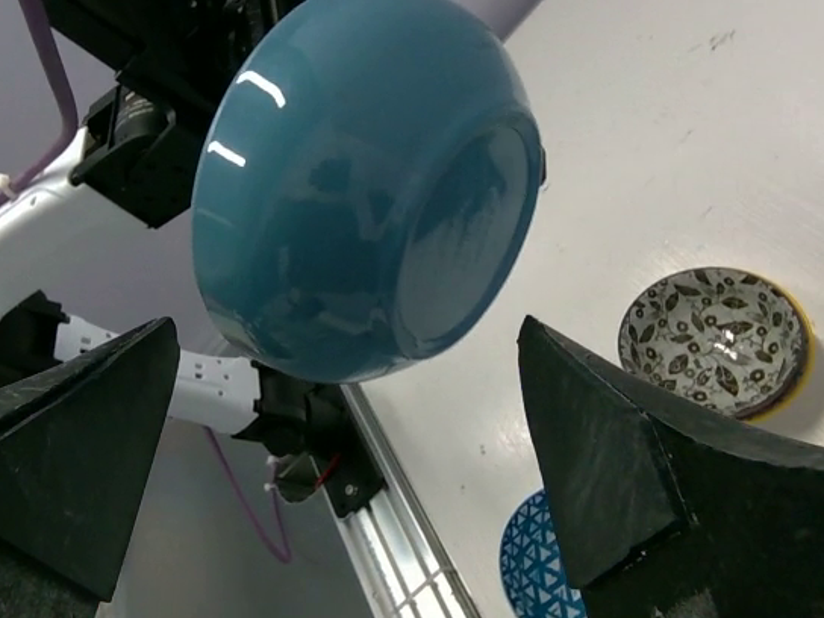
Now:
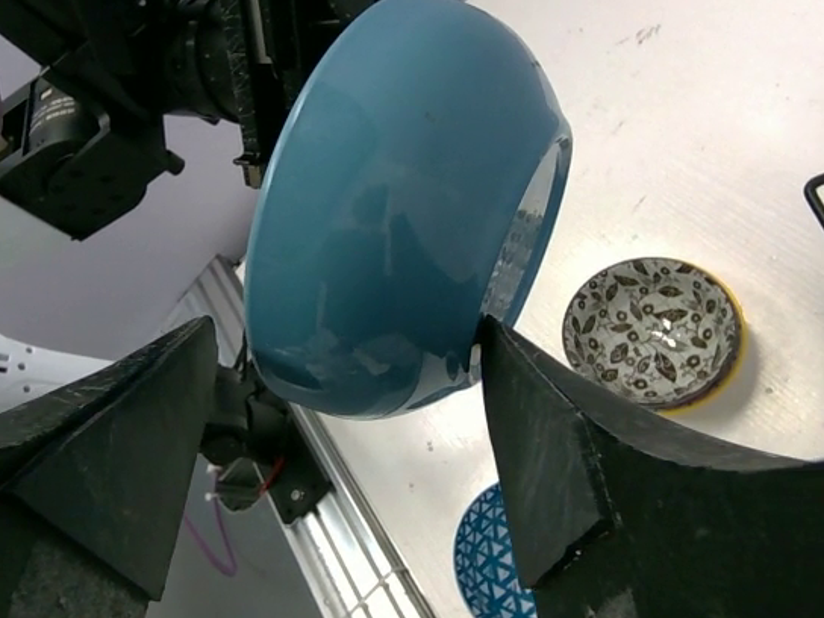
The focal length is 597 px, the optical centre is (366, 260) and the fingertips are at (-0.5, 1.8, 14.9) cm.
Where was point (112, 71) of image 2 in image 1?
[175, 71]
